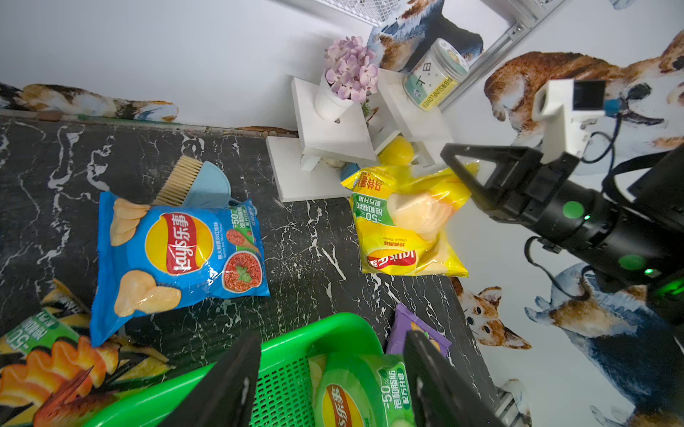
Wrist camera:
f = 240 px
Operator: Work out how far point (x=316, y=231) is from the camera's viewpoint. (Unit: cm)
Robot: About 52.0 centimeters from the camera.
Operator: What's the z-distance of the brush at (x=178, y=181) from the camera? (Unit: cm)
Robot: Estimated at 41.4 centimeters.
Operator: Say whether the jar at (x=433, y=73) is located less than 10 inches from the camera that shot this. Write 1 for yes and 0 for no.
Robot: 0
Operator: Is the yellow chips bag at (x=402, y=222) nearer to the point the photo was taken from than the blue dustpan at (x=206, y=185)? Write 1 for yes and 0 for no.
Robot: 1
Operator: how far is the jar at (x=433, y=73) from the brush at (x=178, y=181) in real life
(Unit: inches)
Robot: I get 18.9 inches.
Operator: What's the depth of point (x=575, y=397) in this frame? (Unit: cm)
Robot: Its depth is about 51.2 centimeters.
